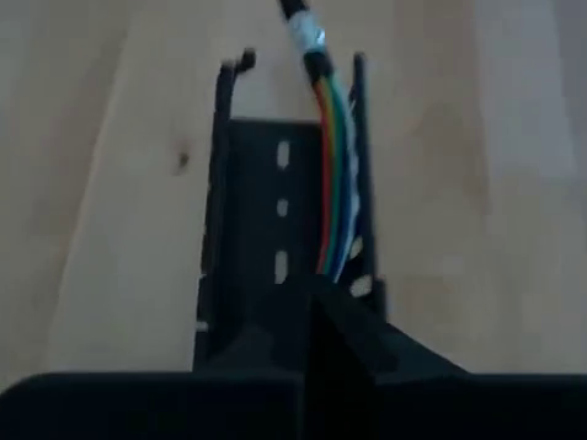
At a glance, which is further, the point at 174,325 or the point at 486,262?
the point at 486,262

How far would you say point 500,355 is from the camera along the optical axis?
0.565 ft

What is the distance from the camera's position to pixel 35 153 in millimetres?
169

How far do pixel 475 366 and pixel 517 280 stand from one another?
0.046m

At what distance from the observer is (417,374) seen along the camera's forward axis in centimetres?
5.9

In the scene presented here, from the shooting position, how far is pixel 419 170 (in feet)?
0.633

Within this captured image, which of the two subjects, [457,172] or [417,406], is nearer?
[417,406]

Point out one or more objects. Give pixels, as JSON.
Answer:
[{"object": "cables", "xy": [337, 183]}, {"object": "black sheath", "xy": [293, 6]}]

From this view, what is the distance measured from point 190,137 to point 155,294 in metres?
0.072

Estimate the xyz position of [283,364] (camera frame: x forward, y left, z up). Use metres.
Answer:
(0.061, 0.002, -0.022)

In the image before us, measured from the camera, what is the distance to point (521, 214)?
19.6 centimetres

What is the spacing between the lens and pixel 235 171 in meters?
0.149

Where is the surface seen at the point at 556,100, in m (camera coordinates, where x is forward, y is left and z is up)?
(0.218, -0.138, 0.063)

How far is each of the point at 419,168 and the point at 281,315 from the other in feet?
0.448

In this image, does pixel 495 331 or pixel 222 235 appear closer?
pixel 222 235

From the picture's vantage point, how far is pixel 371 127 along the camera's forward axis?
0.643 feet

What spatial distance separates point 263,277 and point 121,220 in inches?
2.81

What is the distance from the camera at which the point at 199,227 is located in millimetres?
168
